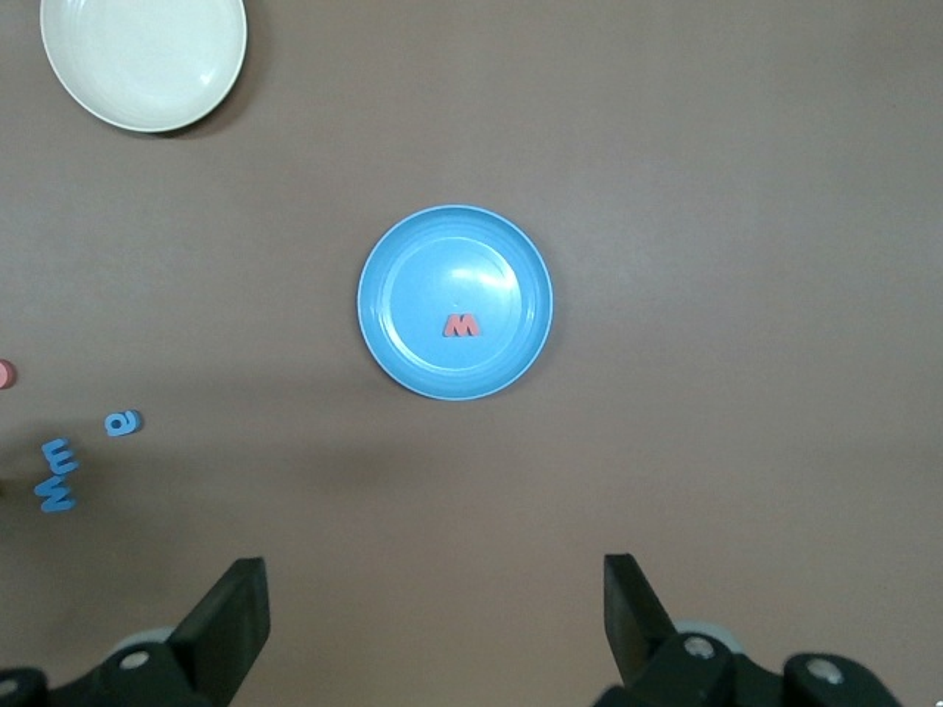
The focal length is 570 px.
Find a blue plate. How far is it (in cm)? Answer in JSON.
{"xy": [457, 293], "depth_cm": 59.7}
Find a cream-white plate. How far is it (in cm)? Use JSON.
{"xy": [149, 65], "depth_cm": 57.7}
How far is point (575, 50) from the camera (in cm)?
58.3
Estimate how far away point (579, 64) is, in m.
0.584
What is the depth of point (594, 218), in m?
0.598
